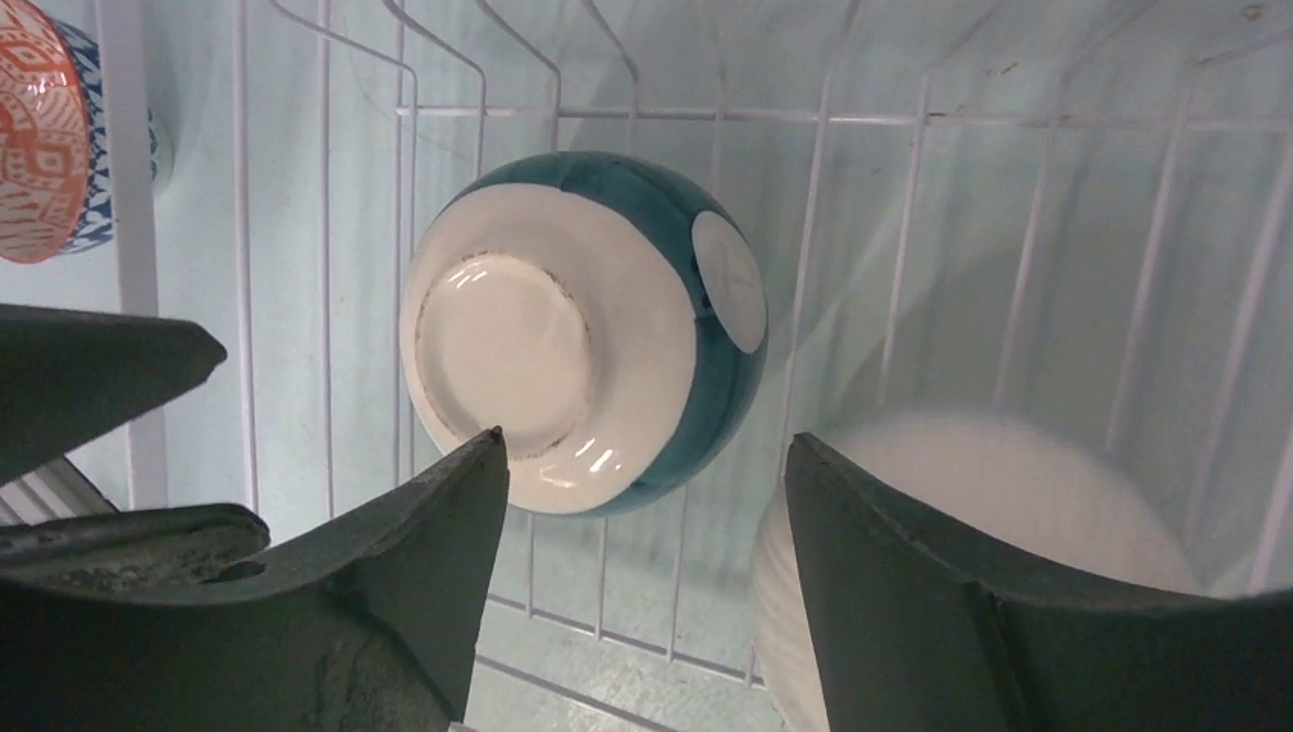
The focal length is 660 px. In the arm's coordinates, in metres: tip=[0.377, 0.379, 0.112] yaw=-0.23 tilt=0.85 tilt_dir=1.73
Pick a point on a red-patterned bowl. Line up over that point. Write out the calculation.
Red-patterned bowl: at (41, 99)
Spot straight below the gripper: (675, 424)
Gap right in the image ≈ -0.285 m
Gap up in the image ≈ 0.111 m
Image right, in the arm's axes = (cos(yaw), sin(yaw)) = (cos(-0.23), sin(-0.23)) = (0.974, -0.228)
Image up, in the arm's axes = (-sin(yaw), cos(yaw)) = (0.228, 0.974)
Move = gap right × image right + gap up × image up = -0.285 × (0.974, -0.228) + 0.111 × (0.228, 0.974) = (-0.252, 0.173) m
New position = tip + move = (0.377, 0.379) + (-0.252, 0.173) = (0.125, 0.552) m
Distance to move = √((-0.252)² + 0.173²) = 0.306 m
Lined up before moving (within 0.02 m)? 0.306 ≥ 0.02, so no
